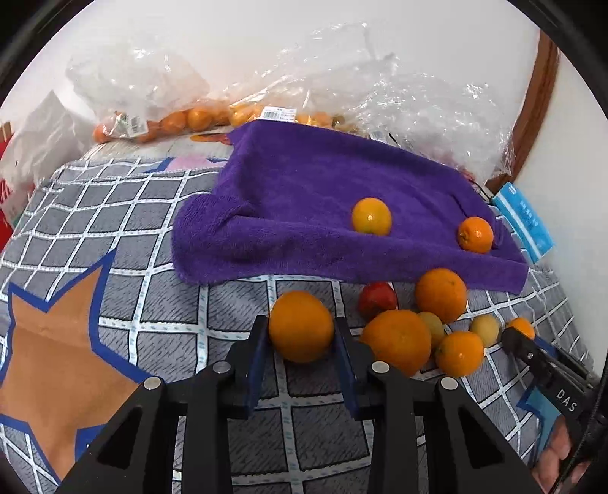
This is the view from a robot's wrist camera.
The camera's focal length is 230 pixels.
checking depth order, pixel (303, 409) or pixel (203, 379) nearer the camera?
1. pixel (303, 409) 2. pixel (203, 379)
2
Which has the larger distance to the camera, pixel (99, 278) or pixel (347, 131)?
1. pixel (347, 131) 2. pixel (99, 278)
1
What's the straight distance from pixel (358, 390) over to pixel (347, 131)?
1. 340mm 2. 706mm
1
Work out how far pixel (300, 350) is from the camera's viewpoint.
1. 102mm 2. 183mm 3. 57mm 4. 32mm
1
How far into the scene is pixel (189, 214), counting from the camera?
1. 53mm 2. 113mm
2
how far away is pixel (358, 390) from the camera in this shot
1. 144mm 2. 301mm 3. 629mm 4. 69mm
4
How far apart are pixel (203, 379) and pixel (300, 350) in real space, point to point?
1. 48mm 2. 27mm
1
